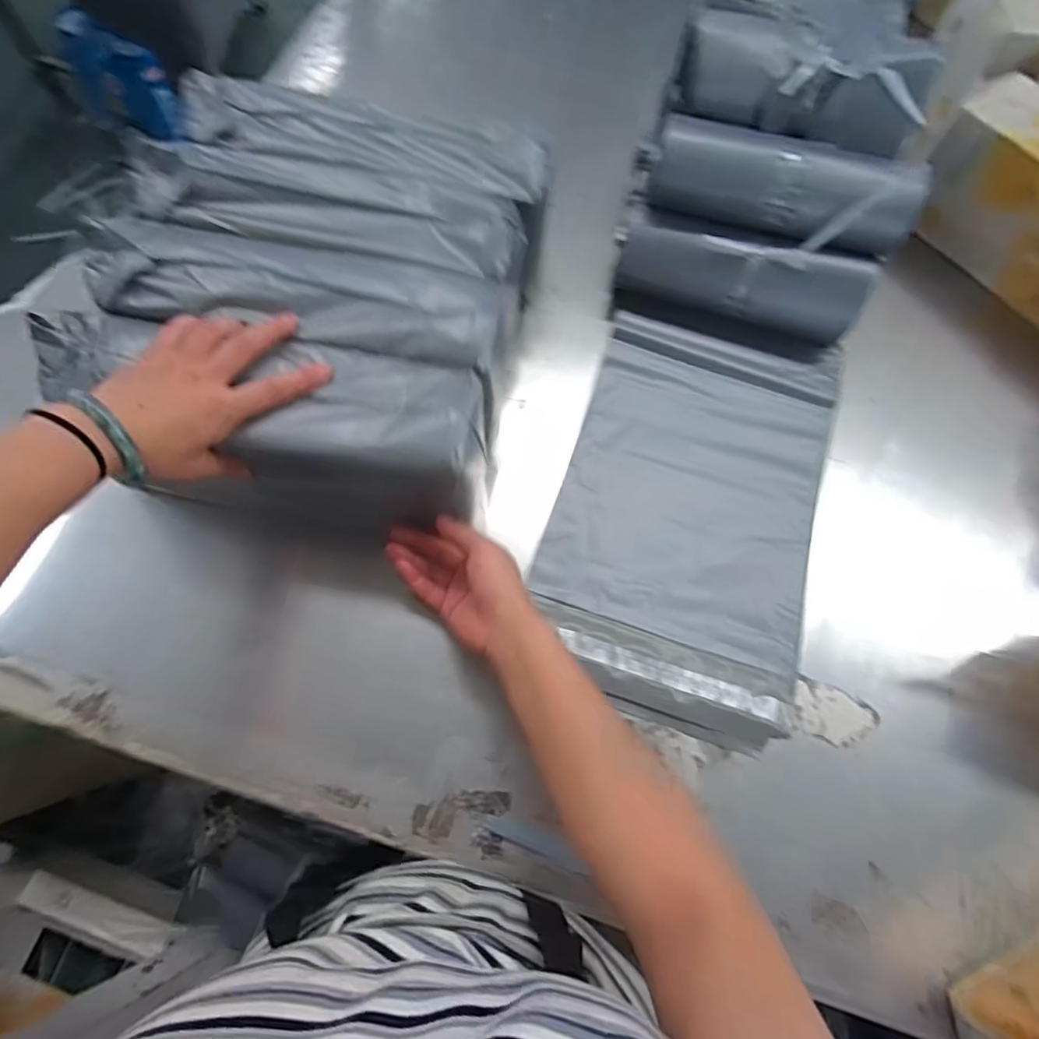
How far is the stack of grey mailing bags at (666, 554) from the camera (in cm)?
55.8
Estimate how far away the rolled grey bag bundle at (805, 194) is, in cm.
55.5
